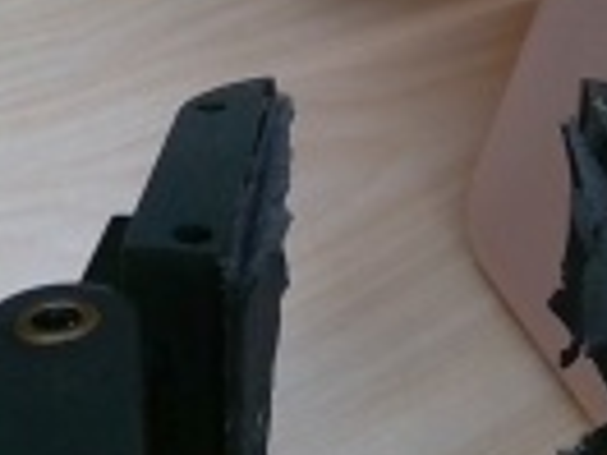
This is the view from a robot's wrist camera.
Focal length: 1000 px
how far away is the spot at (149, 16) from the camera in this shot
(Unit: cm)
27.1
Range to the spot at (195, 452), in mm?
79
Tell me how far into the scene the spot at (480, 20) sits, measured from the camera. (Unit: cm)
28.8
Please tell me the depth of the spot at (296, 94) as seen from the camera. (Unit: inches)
10.3
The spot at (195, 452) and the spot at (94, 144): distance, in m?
0.175
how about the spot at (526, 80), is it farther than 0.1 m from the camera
Yes
